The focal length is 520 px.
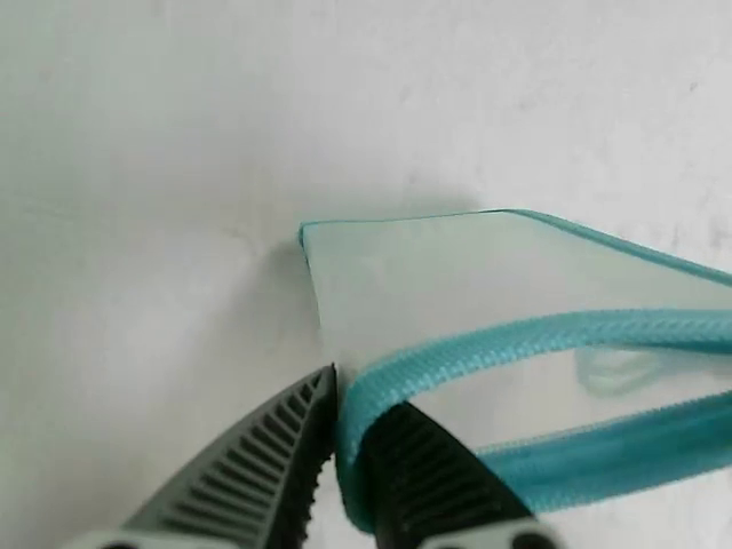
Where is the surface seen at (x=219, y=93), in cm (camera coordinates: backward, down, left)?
(-31.9, -11.1, 9.0)

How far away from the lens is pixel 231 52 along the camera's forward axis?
32.2cm

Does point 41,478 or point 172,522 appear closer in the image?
point 172,522

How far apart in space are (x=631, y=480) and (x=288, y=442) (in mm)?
109

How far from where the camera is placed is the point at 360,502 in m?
0.11

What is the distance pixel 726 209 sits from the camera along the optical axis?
30.7 centimetres

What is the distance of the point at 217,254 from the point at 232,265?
0.038ft

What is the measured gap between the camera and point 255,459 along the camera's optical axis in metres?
0.10

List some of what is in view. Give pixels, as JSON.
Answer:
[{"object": "pouch", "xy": [435, 275]}]

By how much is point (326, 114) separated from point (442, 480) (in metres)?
0.26

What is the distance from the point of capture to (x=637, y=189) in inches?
12.19

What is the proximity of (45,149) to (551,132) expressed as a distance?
0.31 meters

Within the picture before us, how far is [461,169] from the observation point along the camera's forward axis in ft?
1.02

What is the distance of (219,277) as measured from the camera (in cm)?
30.4

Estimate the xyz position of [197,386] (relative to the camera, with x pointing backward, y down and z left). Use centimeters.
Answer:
(-29.7, 6.5, 9.6)

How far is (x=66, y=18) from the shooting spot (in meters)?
0.33
